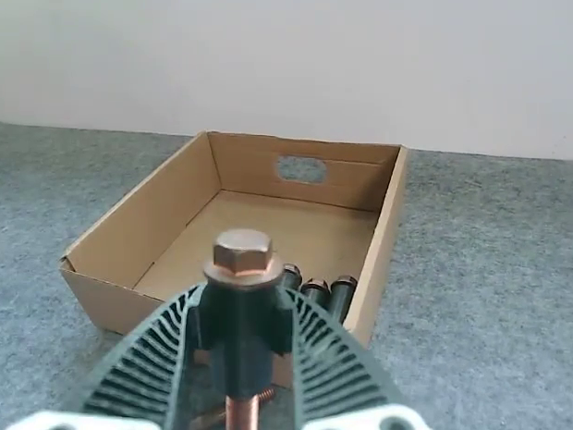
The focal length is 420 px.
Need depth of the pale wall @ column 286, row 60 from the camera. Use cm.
about 42.0 cm

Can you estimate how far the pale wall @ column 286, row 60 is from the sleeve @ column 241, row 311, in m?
about 0.362 m

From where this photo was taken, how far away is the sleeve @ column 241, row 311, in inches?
about 4.1 in

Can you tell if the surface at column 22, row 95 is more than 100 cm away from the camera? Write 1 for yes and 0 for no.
0

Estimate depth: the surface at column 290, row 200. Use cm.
about 38.5 cm

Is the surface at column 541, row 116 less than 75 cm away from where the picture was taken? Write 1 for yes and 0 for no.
1

